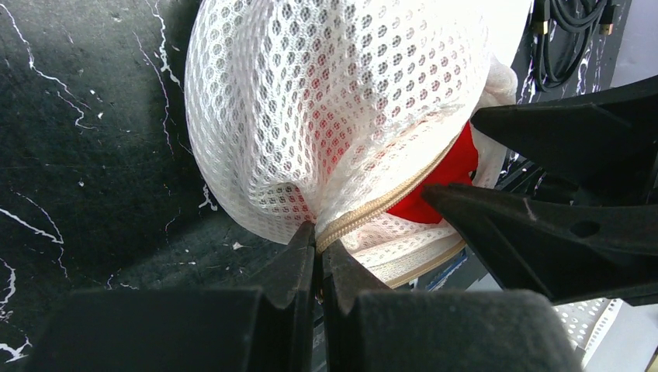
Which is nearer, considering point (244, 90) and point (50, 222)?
point (244, 90)

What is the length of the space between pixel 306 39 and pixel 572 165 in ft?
0.617

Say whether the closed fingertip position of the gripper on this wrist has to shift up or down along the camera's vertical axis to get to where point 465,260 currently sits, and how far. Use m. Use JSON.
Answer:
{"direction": "down", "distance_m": 0.063}

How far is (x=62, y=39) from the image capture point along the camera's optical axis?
0.119 meters

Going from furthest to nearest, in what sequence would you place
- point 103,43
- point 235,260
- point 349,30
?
1. point 235,260
2. point 103,43
3. point 349,30

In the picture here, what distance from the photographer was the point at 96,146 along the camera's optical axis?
0.136 m

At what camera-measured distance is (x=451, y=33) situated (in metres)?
0.103

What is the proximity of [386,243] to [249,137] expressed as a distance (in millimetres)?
89

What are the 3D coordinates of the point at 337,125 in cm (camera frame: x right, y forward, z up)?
(0.5, 11.3, 2.1)

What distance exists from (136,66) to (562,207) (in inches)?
7.36

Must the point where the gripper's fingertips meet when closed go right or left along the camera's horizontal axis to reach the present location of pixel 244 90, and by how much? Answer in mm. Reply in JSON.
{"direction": "left", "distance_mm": 24}

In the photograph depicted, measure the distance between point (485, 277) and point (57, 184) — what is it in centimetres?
45.0

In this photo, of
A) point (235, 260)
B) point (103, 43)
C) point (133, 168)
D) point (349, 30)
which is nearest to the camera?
point (349, 30)

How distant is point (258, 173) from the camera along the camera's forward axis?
11.8 centimetres

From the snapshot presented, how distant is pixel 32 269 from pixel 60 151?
0.167ft

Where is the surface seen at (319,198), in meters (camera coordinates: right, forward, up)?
(-0.001, 0.124, -0.003)

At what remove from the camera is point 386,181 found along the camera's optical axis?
10.9 centimetres

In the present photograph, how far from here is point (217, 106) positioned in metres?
0.122

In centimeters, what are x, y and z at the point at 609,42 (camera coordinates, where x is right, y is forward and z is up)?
(38.0, 43.9, 19.5)

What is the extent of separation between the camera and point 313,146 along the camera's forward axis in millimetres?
118

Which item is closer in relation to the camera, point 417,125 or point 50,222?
point 417,125

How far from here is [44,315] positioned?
0.144m

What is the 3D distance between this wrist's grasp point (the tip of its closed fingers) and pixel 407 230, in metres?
0.056

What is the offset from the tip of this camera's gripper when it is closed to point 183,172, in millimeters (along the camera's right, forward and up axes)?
(-65, 11, 26)

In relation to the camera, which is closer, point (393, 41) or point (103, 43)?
point (393, 41)

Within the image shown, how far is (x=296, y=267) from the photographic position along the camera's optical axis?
3.62 inches

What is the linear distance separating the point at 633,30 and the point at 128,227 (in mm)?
684
